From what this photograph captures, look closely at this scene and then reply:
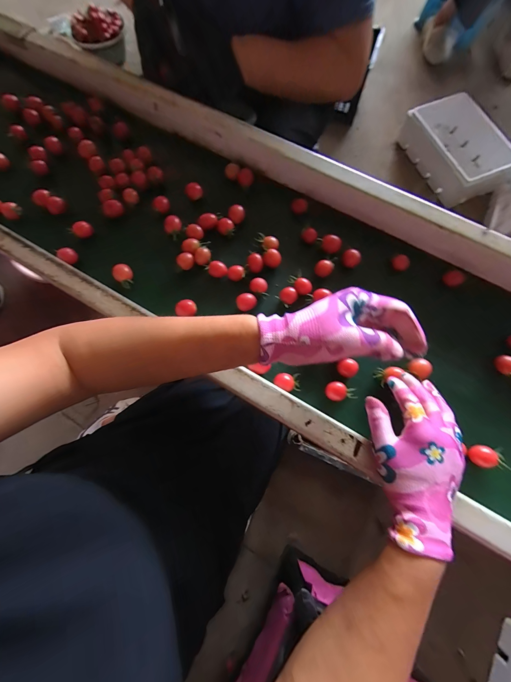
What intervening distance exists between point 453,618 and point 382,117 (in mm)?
1746

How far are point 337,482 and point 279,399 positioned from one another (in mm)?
653

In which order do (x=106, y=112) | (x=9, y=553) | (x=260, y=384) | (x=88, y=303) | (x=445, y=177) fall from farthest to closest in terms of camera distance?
(x=445, y=177) > (x=106, y=112) > (x=88, y=303) > (x=260, y=384) > (x=9, y=553)

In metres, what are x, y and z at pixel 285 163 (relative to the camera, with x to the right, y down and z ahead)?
(0.047, -0.275, 0.421)

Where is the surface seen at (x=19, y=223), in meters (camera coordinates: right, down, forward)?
(-0.413, -0.205, 0.475)

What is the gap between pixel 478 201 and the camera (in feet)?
3.694

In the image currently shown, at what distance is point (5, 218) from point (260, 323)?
1.741 feet

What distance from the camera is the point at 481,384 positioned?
389 millimetres

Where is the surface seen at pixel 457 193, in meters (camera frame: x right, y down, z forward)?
(0.769, -0.561, 1.033)

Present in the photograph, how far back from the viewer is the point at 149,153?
46.7 centimetres

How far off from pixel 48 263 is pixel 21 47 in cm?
53.4

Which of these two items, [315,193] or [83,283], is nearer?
[83,283]

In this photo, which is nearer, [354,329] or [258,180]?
[354,329]

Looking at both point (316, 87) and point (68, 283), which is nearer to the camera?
point (68, 283)

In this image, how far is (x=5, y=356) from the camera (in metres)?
0.243

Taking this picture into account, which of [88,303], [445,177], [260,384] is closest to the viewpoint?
[260,384]

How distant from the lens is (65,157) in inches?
19.45

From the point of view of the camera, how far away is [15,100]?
517 mm

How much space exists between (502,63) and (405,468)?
6.553ft

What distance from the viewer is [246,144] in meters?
0.421

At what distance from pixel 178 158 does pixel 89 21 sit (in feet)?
4.636

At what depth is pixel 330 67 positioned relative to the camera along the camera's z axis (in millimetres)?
519

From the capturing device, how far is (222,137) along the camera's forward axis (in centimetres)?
43.8
